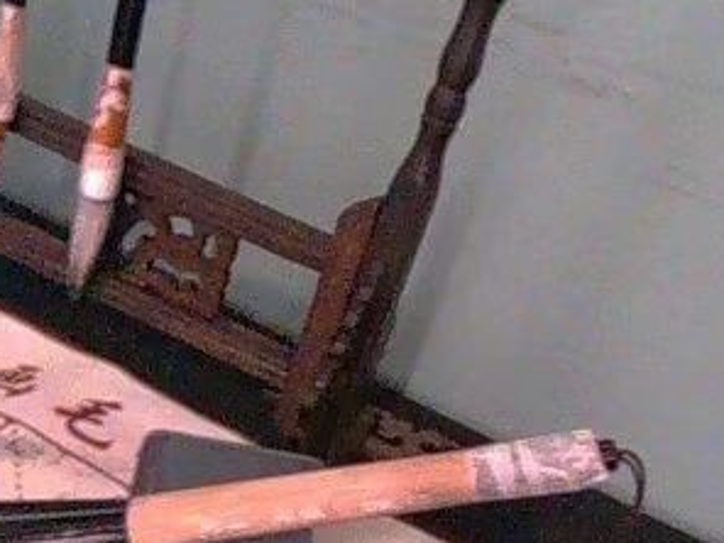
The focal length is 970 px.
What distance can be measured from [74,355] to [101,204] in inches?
3.80

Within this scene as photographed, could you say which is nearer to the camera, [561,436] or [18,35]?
[561,436]

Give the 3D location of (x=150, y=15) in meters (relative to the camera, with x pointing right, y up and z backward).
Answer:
(-0.094, 0.116, -0.467)

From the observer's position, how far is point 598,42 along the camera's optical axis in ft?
1.253

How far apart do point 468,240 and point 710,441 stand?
141 mm

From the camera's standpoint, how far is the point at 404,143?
16.95 inches

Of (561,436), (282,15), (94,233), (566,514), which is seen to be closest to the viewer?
(561,436)

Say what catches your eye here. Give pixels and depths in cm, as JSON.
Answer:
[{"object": "handle", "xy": [321, 495], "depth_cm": 22.7}]

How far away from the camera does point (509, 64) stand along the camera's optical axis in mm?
400

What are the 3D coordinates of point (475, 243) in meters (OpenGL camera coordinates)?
(0.051, 0.012, -0.431)

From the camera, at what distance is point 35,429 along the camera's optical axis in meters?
0.363

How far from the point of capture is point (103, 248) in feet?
1.148

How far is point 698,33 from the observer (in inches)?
14.31

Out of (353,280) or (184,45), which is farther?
(184,45)

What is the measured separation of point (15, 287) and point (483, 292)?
0.203 metres

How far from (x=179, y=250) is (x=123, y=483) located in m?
0.084

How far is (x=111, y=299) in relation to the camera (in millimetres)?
355

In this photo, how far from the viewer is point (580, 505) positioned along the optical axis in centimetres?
41.8
